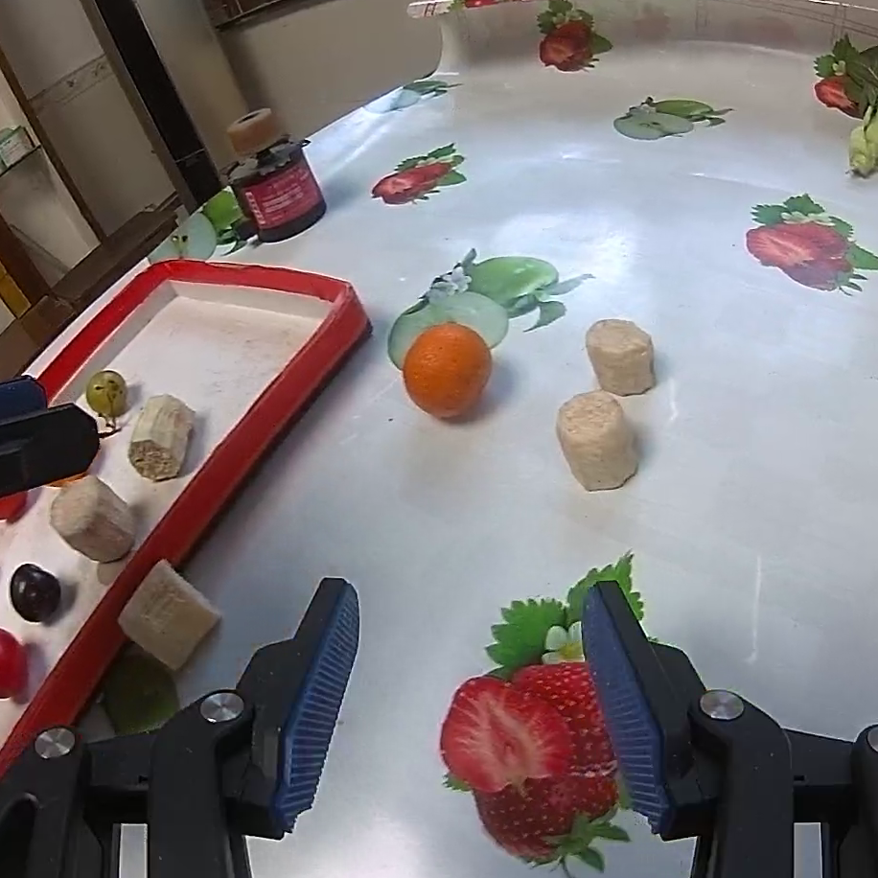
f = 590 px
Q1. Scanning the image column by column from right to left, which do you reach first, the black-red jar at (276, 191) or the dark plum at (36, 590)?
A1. the black-red jar

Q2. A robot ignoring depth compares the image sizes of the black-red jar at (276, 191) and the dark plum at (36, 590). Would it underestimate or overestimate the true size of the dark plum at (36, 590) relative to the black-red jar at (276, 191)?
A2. overestimate

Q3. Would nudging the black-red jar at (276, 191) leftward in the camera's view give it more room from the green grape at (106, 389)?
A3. no

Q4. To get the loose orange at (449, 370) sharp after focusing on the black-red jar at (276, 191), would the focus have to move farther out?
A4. no

